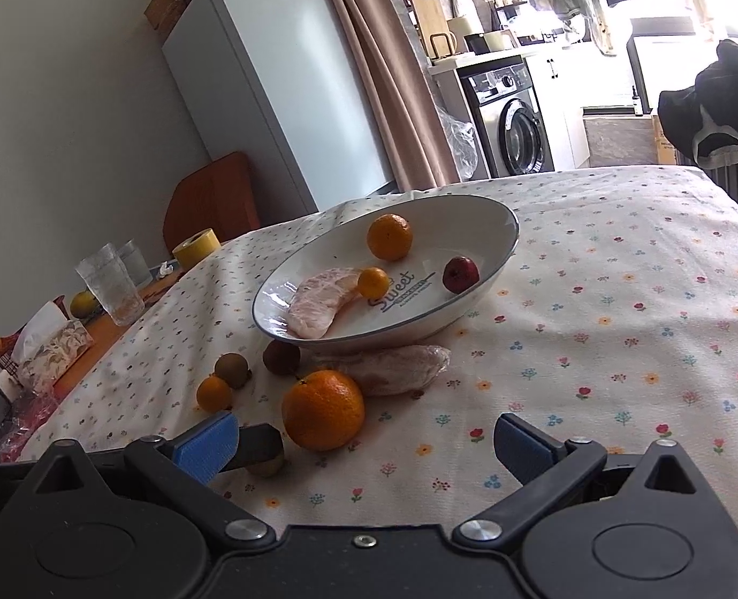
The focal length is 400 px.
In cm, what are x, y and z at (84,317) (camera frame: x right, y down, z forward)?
(-62.8, 3.2, 71.8)

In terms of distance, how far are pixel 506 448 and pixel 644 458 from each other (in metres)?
0.050

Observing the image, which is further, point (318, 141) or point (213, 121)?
point (213, 121)

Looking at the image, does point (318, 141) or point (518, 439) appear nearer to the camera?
point (518, 439)

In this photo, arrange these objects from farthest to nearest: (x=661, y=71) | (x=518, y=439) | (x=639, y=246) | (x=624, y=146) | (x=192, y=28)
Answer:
(x=624, y=146) → (x=661, y=71) → (x=192, y=28) → (x=639, y=246) → (x=518, y=439)

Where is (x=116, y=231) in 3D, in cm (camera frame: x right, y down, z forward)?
(-87.0, -24.6, 116.8)

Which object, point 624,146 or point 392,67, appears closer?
point 392,67

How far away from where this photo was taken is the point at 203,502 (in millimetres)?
61

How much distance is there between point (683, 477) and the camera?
0.196ft

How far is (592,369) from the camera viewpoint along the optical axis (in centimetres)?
17.4

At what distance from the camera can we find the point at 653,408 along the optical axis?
139mm

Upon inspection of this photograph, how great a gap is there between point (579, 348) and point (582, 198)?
21.3 centimetres

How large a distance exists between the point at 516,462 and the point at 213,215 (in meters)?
1.256

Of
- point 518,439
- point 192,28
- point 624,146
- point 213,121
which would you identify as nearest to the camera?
point 518,439

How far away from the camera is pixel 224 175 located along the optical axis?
1.168 m

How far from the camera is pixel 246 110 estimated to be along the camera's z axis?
1.034 metres

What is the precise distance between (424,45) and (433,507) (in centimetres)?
171.1

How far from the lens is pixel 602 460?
7.4 centimetres

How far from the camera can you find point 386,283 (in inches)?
11.61

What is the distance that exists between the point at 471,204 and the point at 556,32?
2.602 m

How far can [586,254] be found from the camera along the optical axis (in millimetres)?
257

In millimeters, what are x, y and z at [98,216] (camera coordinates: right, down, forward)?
(-920, -296, 1113)

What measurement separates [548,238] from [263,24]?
3.361ft
